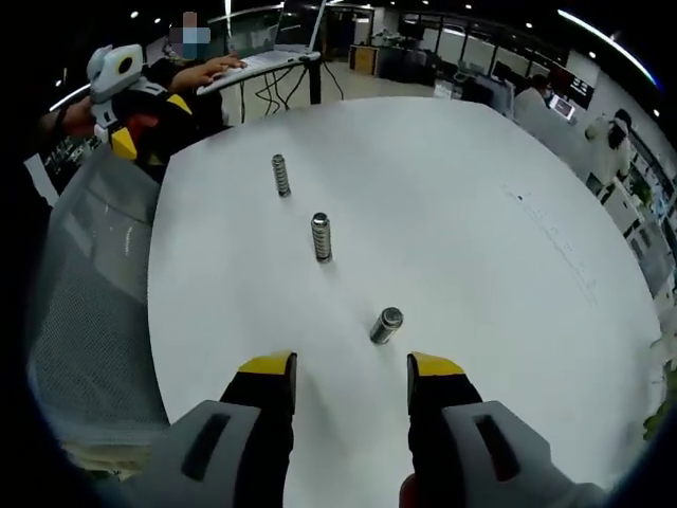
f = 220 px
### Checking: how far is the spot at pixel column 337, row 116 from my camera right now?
43.3 centimeters.

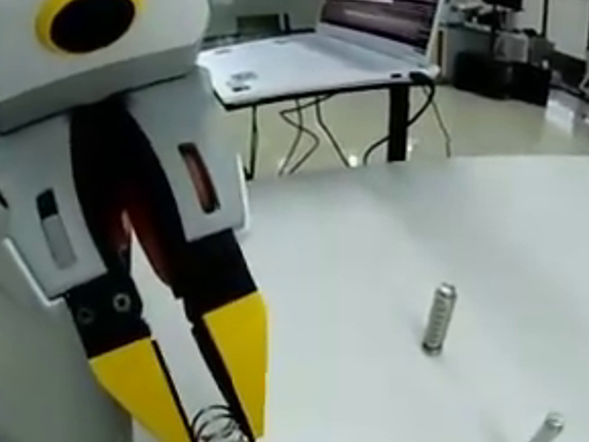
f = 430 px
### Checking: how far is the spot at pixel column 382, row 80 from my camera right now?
47.7 centimeters.

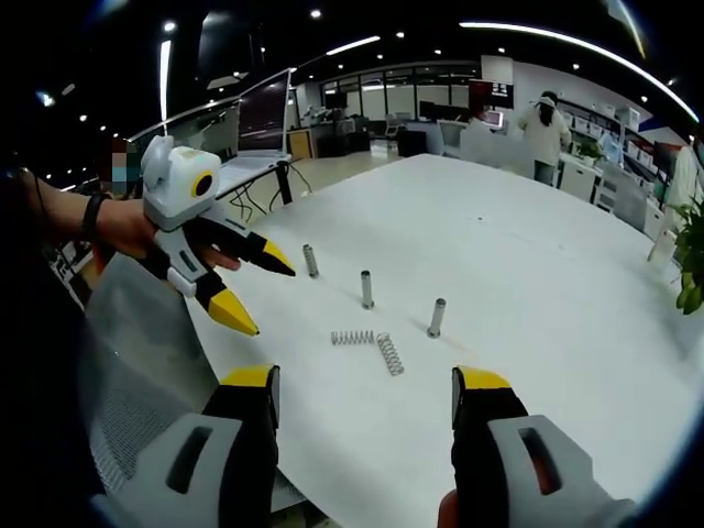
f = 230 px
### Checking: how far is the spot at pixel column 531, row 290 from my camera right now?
30.6 centimeters.

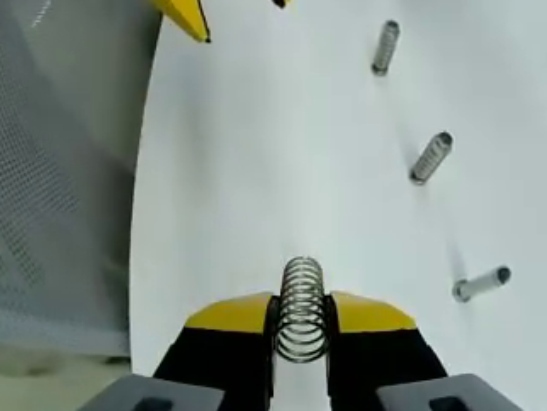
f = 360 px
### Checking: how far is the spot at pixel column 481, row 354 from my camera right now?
21.7 centimeters.

